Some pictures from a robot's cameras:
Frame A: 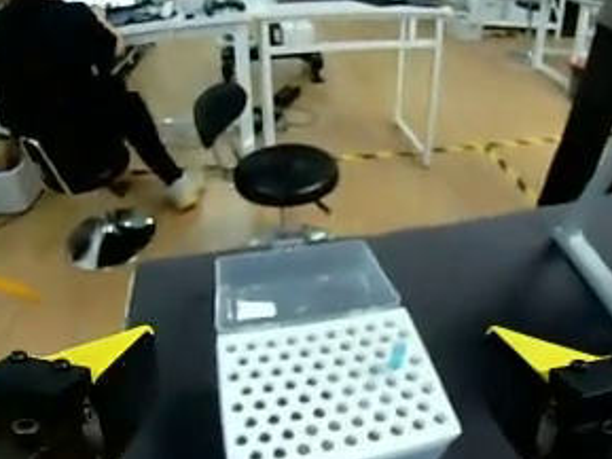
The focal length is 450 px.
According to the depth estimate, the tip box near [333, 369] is 0.265 m from the camera.
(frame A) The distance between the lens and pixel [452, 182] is 1.927 m.
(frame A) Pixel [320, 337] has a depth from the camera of 0.285 m.
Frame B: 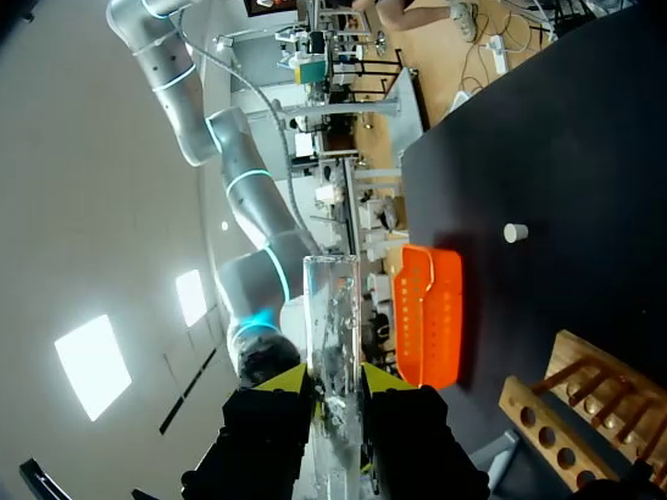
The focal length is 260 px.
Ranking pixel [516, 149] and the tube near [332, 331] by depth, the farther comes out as pixel [516, 149].
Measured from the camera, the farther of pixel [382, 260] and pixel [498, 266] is pixel [382, 260].
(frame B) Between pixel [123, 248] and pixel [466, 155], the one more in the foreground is pixel [466, 155].
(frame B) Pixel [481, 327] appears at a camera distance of 0.355 m.
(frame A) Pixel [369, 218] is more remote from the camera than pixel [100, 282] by 0.259 m.
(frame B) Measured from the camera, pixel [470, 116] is 0.310 m away.
